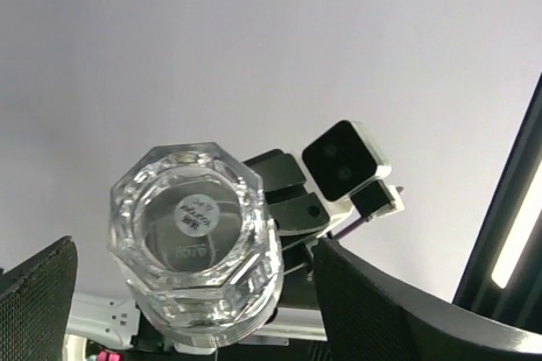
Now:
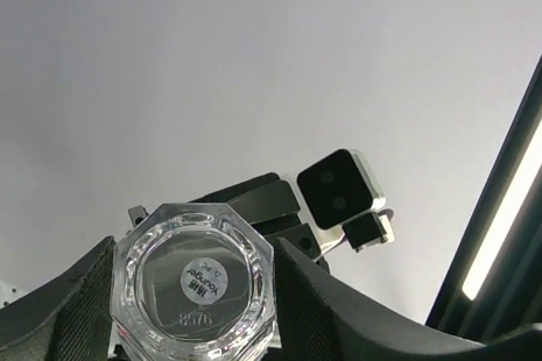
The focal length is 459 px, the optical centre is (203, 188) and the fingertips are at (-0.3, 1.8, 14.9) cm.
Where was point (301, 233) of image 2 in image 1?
[308, 202]
